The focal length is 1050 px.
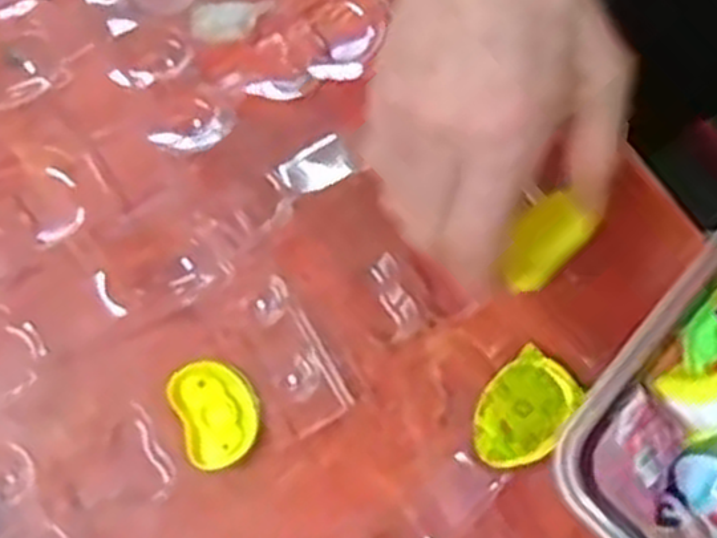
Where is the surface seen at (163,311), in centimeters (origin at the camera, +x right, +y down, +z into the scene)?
(-8.8, 1.9, 49.2)

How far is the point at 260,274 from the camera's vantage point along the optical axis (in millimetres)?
496

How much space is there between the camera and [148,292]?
1.613ft

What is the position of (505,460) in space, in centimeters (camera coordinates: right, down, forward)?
(6.4, 8.1, 45.2)

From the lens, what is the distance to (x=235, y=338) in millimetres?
488

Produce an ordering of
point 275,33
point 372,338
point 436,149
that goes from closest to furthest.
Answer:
1. point 436,149
2. point 372,338
3. point 275,33

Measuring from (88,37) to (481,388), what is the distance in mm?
259

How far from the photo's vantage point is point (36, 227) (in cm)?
50.8

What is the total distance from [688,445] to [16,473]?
280mm

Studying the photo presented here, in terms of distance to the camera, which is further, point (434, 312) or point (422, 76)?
point (434, 312)

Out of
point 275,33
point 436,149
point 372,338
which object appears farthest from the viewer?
point 275,33

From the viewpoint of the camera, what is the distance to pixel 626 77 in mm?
346

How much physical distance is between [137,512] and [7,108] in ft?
0.67

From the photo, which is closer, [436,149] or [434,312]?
[436,149]

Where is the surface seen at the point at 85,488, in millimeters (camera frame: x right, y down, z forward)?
(-118, 95, 480)

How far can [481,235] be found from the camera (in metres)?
0.34

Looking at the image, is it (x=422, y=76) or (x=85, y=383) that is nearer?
(x=422, y=76)

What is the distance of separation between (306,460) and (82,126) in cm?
19.5

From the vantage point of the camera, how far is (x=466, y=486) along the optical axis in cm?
46.7

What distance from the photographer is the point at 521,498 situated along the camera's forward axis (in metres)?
0.46

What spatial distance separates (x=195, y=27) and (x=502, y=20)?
0.24 metres

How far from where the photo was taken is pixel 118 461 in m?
0.48

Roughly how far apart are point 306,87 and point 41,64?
13.4 cm
